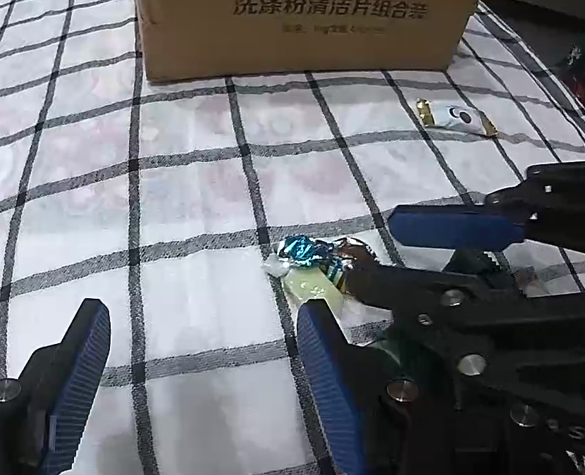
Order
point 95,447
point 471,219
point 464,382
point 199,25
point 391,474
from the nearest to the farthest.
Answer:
point 391,474 < point 464,382 < point 95,447 < point 471,219 < point 199,25

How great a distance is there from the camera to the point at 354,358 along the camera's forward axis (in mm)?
98

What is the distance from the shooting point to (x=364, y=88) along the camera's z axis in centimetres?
28.0

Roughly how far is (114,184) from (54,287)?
6.2cm

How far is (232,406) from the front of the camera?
155 mm

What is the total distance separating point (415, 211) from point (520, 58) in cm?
31.1

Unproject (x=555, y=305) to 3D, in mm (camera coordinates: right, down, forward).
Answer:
(75, 20, 106)

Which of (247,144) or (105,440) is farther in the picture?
(247,144)

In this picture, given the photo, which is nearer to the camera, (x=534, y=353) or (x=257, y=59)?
(x=534, y=353)

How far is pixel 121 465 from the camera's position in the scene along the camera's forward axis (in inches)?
5.20

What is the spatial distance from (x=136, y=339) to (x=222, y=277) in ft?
0.149

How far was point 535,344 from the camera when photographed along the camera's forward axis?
0.346 feet

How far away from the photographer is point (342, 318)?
0.184 meters

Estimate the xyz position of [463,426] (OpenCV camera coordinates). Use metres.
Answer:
(0.037, 0.039, 0.079)

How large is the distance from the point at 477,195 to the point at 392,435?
195 mm

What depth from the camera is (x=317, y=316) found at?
11.5cm

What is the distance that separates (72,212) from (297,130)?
0.132m

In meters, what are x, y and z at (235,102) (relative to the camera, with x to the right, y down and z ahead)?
(-0.033, -0.081, 0.249)

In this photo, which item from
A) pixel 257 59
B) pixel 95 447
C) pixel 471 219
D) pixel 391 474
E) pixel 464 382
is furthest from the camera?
pixel 257 59

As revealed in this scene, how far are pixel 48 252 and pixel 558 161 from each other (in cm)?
33.8

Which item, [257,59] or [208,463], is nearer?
[208,463]

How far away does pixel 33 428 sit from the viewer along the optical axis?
0.066m

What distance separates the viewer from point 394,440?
0.249 ft
